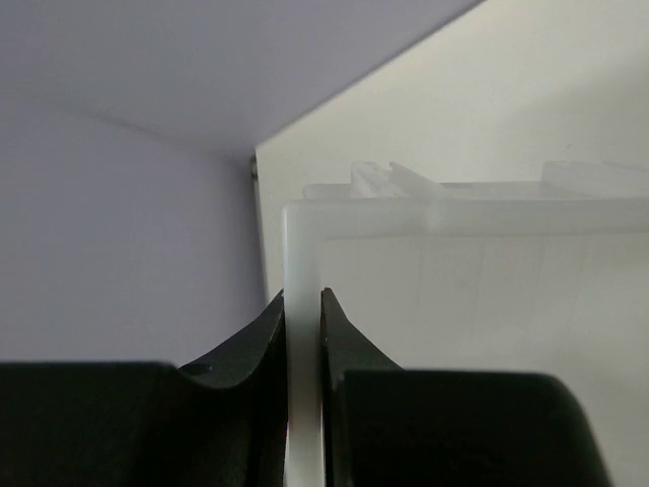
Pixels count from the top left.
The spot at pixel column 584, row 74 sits 320 millimetres from the camera.
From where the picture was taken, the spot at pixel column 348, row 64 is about 445 millimetres away.
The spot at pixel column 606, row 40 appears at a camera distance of 312 millimetres.
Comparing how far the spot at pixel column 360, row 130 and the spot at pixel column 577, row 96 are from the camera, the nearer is the spot at pixel column 577, row 96.
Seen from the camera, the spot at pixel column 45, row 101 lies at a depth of 439 millimetres.
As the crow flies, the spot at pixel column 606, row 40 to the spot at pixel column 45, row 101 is 552 millimetres.
